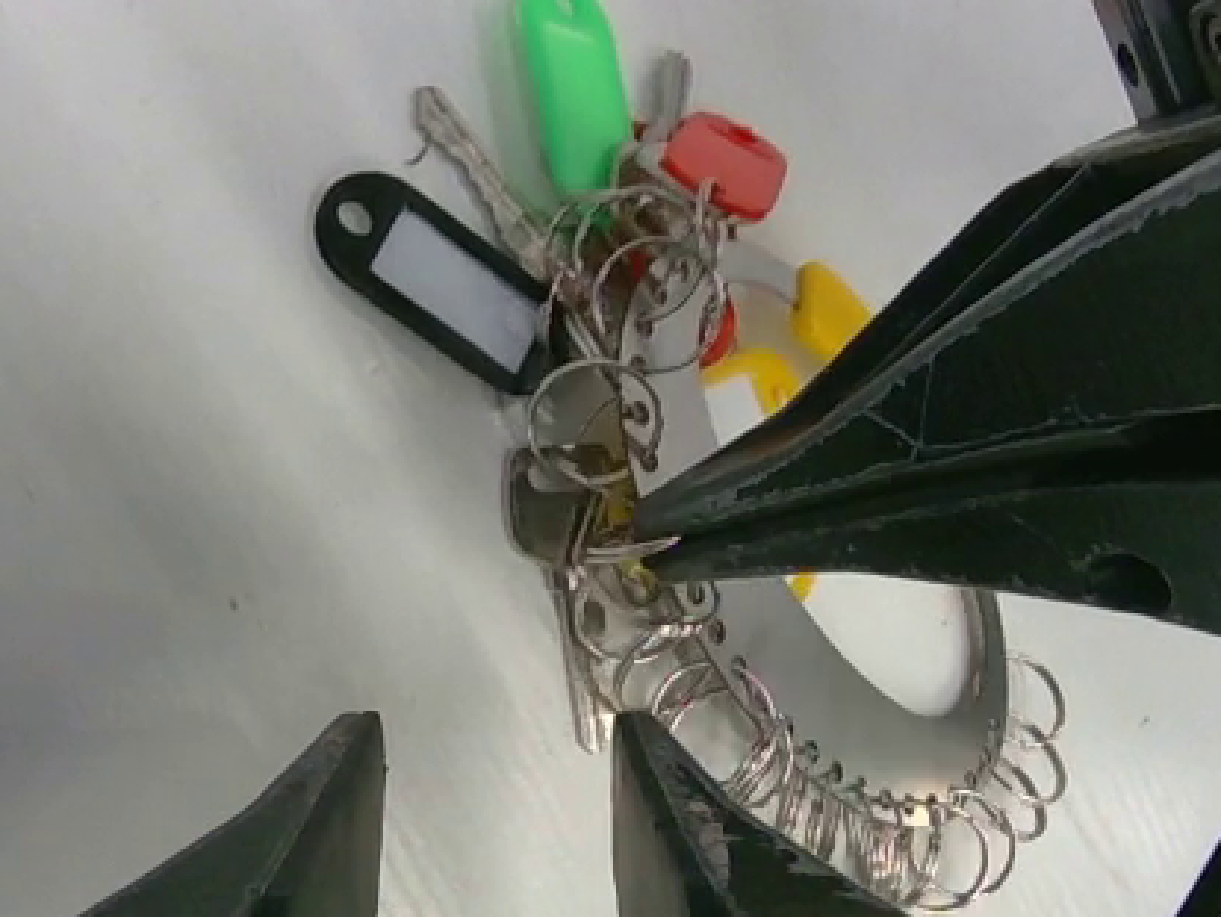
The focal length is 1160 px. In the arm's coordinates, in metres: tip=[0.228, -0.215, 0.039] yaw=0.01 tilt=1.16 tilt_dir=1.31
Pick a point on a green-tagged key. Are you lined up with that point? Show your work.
Green-tagged key: at (567, 42)
Going straight down, the gripper lands at: (388, 750)
Offset right in the picture ≈ 0.026 m
Offset up in the picture ≈ 0.124 m
Picture right, in the arm's axes = (cos(yaw), sin(yaw)) = (cos(0.01), sin(0.01)) = (1.000, 0.010)
Picture up, in the arm's axes = (-sin(yaw), cos(yaw)) = (-0.010, 1.000)
Move = offset right × picture right + offset up × picture up = 0.026 × (1.000, 0.010) + 0.124 × (-0.010, 1.000) = (0.025, 0.124) m
Goal = tip + move = (0.228, -0.215) + (0.025, 0.124) = (0.253, -0.091) m
Length of the move = √(0.025² + 0.124²) = 0.126 m
Lined up (within 0.02 m)? 0.126 ≥ 0.02, so no
